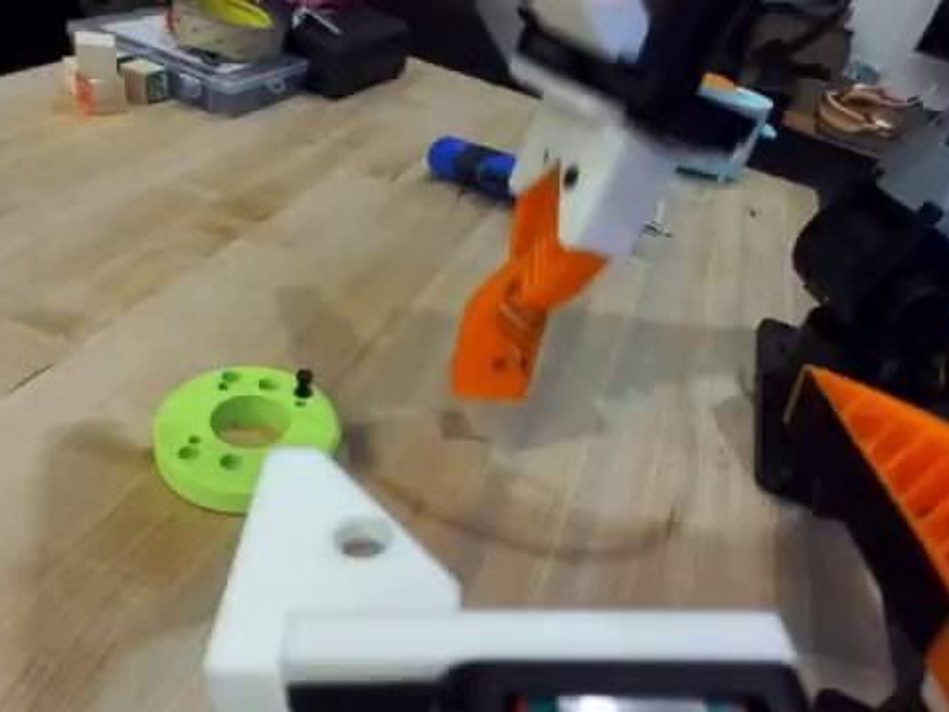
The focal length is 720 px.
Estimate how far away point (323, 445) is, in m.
0.348
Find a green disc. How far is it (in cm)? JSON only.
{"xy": [234, 414], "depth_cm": 36.6}
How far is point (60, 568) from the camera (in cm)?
29.3
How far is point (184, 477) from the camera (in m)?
0.320
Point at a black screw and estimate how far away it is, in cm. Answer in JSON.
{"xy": [303, 372], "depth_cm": 37.4}
